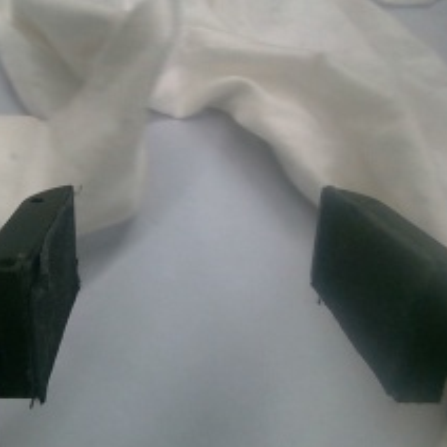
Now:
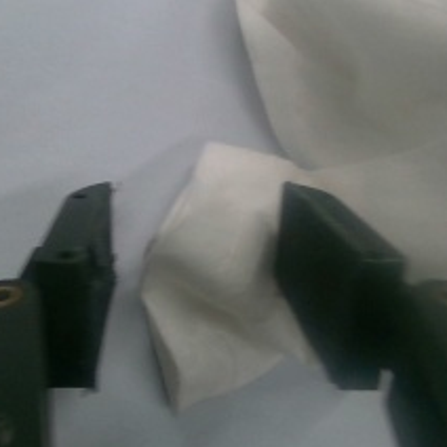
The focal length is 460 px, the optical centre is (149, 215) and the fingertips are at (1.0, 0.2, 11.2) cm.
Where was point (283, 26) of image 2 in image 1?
[19, 24]
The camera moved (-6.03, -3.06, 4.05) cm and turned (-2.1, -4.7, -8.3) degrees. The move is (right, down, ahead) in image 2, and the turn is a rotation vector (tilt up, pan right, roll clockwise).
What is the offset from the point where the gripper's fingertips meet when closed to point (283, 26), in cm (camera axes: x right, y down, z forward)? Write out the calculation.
In image 1: (19, 24)
Lens distortion: small
Without the rotation = (19, 24) rotated by (2.1, 4.7, 8.3) degrees = (87, -7)
Shift in x = 87 - 283 = -196 px
Pixels from centre = 87 - 149 = -62 px
Depth = (focal length · move right - pixels from centre · move ahead) / shift = (460 · (-6.03) - (-62) · 4.05) / (-196) = (-2773.8 - (-251.1)) / (-196) = -2522.7 / (-196) = 12.9 cm
Right of the camera = (x - centre x) · depth / focal length = (283 - 149) · 12.9 / 460 = 3.8 cm
Down from the camera = (y - centre y) · depth / focal length = (26 - 215) · 12.9 / 460 = -5.3 cm
From the fingertips = (right, down, depth) - fingertips = (3.8, -5.3, 12.9) - (1.0, 0.2, 11.2) = (2.8, -5.5, 1.7) cm
Between the fingers? no
